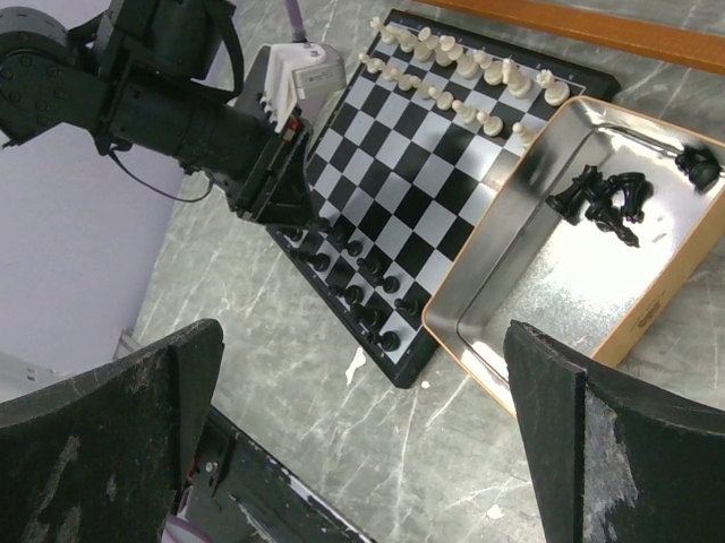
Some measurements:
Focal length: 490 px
What's farther from the viewpoint: the point at x=570, y=153 or the point at x=339, y=453? Reply in plain English.

It would be the point at x=339, y=453.

Guess how far the point at x=303, y=106 is from the lens. (in cm) Reply in plain English.

Looks like 38.7 centimeters.

How far from the camera would you say the point at x=70, y=100 is? (in cm) Reply in plain English.

Approximately 32.6 centimeters.

How far off is the metal tray at pixel x=562, y=282 from whoever took this picture? (in cm) Reply in plain English.

The depth is 34.0 centimeters.

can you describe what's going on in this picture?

a black robot arm reaches over a chessboard with black and white pieces set up on it, next to a metal tray holding a few more black pieces, with the dark gripper fingers of the camera's own arm in the foreground.

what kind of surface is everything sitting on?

a grey marble-look tabletop

